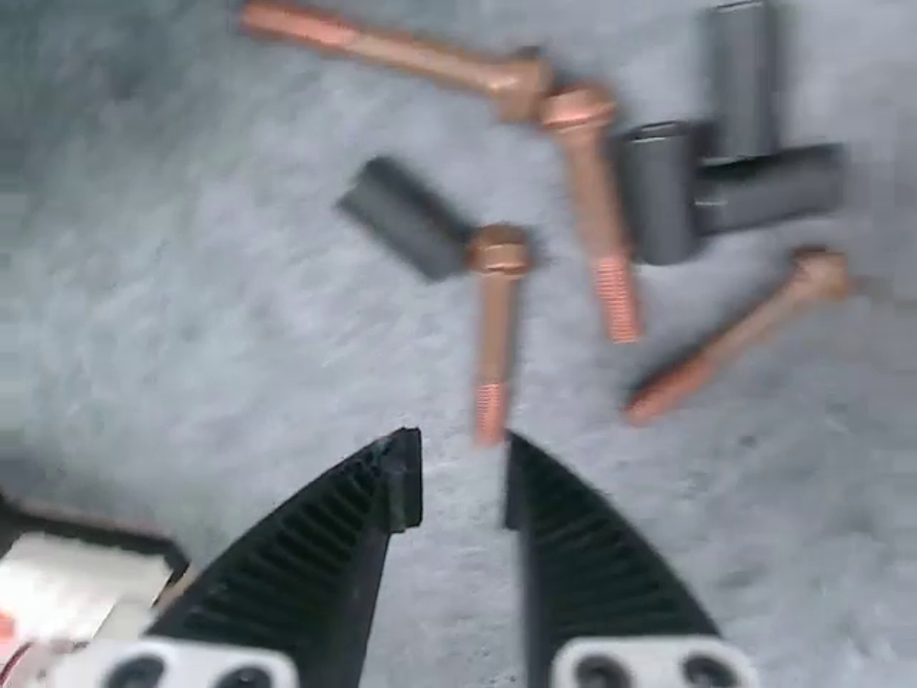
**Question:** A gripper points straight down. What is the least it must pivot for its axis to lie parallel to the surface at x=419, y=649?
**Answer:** 90 degrees

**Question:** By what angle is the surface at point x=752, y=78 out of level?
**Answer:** 1 degree

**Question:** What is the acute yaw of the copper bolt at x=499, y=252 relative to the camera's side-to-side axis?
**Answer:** 88 degrees

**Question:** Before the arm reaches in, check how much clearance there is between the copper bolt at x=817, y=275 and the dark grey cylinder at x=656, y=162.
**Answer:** 3 cm

